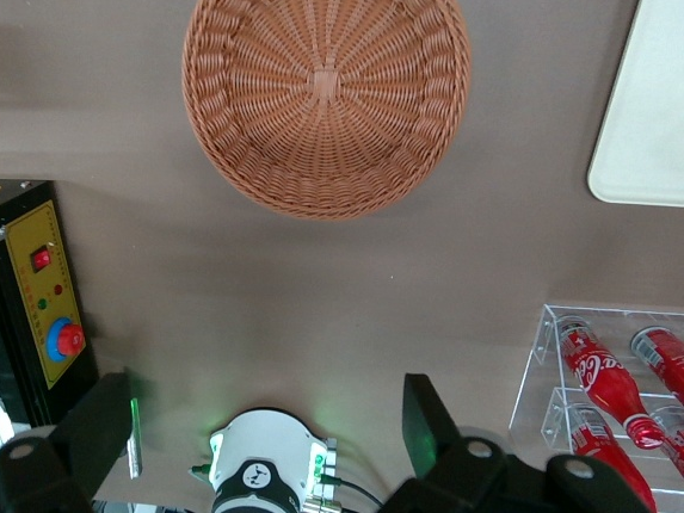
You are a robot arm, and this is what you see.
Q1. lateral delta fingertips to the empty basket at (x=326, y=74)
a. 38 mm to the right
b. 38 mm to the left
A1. a

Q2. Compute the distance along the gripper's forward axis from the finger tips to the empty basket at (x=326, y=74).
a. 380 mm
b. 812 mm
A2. a

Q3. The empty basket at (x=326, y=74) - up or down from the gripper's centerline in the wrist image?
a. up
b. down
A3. a

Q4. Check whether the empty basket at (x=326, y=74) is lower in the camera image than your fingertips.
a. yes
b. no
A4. b

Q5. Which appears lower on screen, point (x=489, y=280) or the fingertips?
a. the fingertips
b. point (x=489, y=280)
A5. a

